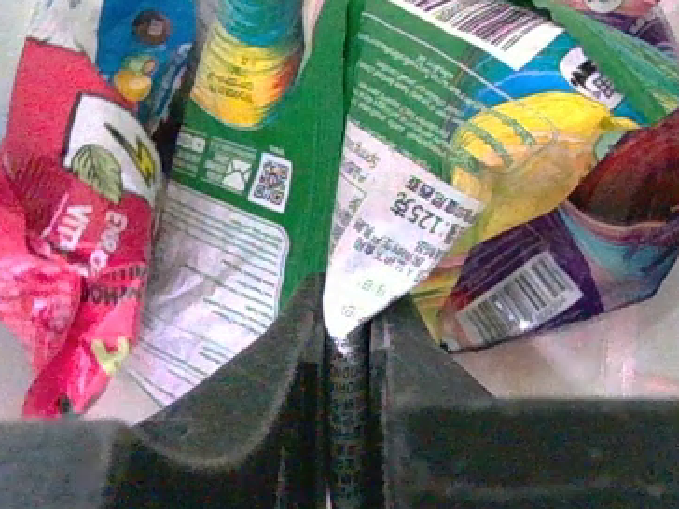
Prompt: What distance separates pixel (644, 68) from the camera? Give it in inches.
Response: 5.0 inches

Prompt: need distance pixel (644, 68) to pixel (230, 159)
Give it in inches.
Response: 3.6 inches

Prompt: I want the one farther from the camera, pixel (515, 258) or pixel (562, 125).
Response: pixel (515, 258)

Prompt: how far is pixel (329, 32) from pixel (562, 125) in real life
Give it in inches.
Response: 2.1 inches

Prompt: closer to camera: pixel (230, 159) or pixel (329, 32)?
Response: pixel (329, 32)

Prompt: Tell me how far into the scene pixel (342, 360) sits, measured from the camera. Give it in inches.
Response: 4.6 inches

Prompt: Estimate the camera's range to pixel (575, 30). Give it in inches.
Response: 5.0 inches

